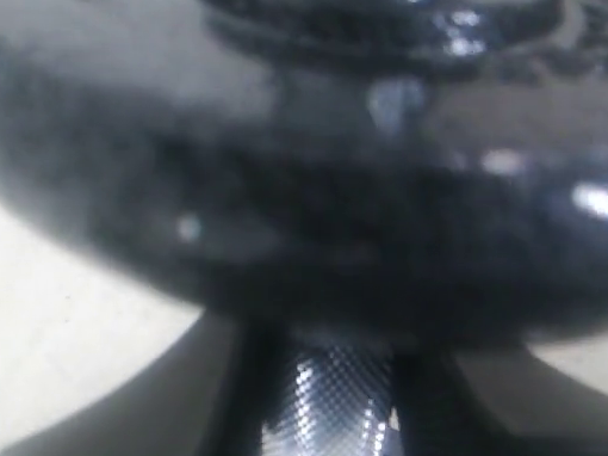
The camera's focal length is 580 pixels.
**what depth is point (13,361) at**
36.8 centimetres

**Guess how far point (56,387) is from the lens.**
34.4 centimetres

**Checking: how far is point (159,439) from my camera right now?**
6.4 centimetres

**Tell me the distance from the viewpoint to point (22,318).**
36.6 centimetres

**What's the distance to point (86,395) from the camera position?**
32.8 centimetres

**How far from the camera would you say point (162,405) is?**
7.2 centimetres

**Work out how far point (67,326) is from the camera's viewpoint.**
34.1 centimetres

